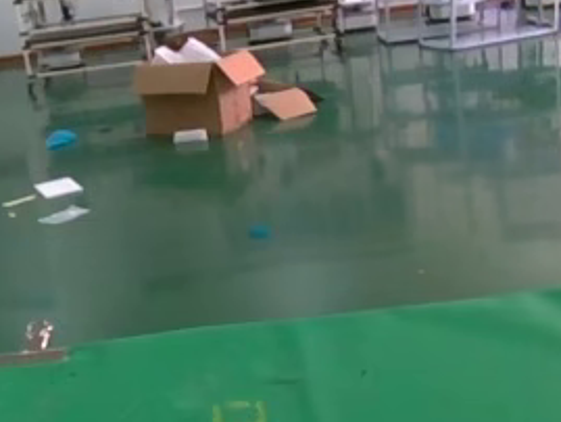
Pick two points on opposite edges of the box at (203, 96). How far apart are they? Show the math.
True span: about 57.0 cm
Edge pixels: (144, 104), (252, 90)
Apparent span = sqrt((252 - 144)^2 + (104 - 90)^2) = 109 px
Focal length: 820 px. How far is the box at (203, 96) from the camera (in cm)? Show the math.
Depth = focal length * true span / apparent span = 820 * 57.0 / 109 = 428.8 cm
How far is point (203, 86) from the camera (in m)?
4.141
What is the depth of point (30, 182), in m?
3.910
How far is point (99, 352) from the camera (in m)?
0.745
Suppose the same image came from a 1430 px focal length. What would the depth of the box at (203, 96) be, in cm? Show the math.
Depth = focal length * true span / apparent span = 1430 * 57.0 / 109 = 747.8 cm
